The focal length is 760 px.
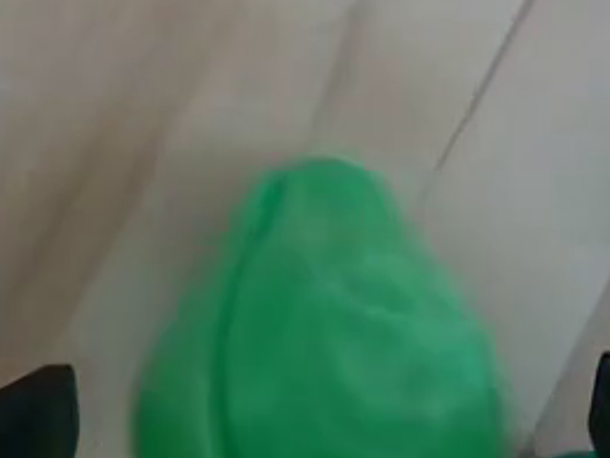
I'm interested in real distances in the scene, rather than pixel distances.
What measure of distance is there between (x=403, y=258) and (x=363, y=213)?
11 mm

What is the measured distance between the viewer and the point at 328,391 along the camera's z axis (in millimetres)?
85

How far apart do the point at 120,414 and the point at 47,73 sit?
5.5 centimetres

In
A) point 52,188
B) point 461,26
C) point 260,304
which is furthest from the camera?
point 461,26

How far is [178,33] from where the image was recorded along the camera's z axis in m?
0.12

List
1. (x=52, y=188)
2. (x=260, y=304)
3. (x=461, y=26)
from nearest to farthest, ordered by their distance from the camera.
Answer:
(x=260, y=304), (x=52, y=188), (x=461, y=26)

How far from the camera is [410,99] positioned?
13.5 cm

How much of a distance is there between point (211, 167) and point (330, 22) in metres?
0.03

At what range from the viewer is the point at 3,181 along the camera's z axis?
0.11m

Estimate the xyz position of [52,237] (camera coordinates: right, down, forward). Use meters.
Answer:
(-0.039, 0.001, 0.114)

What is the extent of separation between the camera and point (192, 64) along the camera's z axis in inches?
4.76

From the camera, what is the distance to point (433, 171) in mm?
137

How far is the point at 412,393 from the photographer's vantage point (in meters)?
0.09

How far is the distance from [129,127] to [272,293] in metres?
0.04

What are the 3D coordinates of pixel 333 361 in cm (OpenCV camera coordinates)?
(0.3, 1.5, 8.6)

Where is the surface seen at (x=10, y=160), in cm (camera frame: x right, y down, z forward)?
(-4.4, -1.0, 11.2)

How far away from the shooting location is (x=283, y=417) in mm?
84

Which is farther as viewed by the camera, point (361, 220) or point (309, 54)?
point (309, 54)

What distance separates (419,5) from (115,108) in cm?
5.6

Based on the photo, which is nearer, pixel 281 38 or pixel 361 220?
pixel 361 220

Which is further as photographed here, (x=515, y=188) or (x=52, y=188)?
(x=515, y=188)

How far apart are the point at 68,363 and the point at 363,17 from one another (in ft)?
0.25

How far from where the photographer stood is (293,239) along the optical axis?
0.10 meters
